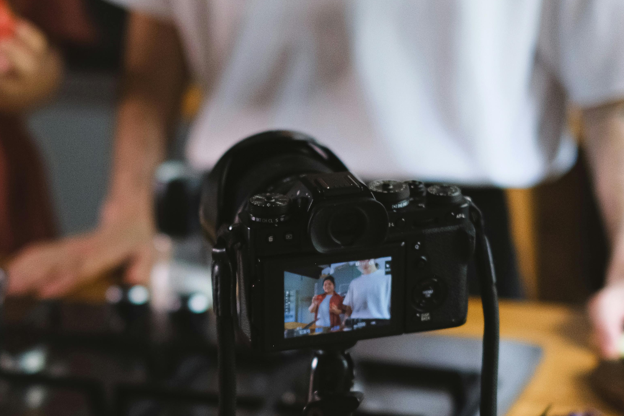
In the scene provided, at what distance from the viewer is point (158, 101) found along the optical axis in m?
1.56

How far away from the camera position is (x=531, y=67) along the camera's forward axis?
1.38m

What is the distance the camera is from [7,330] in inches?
43.6

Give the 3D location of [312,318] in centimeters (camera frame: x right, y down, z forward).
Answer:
(0, 5, 50)

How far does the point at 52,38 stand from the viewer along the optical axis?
5.44 ft

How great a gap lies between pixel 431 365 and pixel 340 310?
0.53 meters

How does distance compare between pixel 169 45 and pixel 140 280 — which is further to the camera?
pixel 169 45

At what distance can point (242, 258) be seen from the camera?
0.49m

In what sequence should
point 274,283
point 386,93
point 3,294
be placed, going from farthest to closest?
1. point 386,93
2. point 3,294
3. point 274,283

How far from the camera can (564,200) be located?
217 centimetres

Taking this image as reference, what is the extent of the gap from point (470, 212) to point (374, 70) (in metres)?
0.85

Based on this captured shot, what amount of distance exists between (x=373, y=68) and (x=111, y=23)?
1.18 meters

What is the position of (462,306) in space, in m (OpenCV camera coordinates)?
(0.07, 0.05, 0.54)

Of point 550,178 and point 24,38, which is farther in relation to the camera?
point 550,178

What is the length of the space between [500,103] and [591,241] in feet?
3.03

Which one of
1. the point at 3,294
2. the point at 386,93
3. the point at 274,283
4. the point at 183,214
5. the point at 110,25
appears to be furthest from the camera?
the point at 110,25

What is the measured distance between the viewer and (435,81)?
4.57 feet

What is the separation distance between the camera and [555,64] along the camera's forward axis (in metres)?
1.36

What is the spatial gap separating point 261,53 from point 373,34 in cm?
14

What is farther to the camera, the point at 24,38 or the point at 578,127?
the point at 578,127

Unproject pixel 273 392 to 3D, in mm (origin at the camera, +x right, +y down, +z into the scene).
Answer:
(-32, 153, 941)

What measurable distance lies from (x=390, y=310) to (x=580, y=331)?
67 cm

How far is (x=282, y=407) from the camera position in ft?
3.06
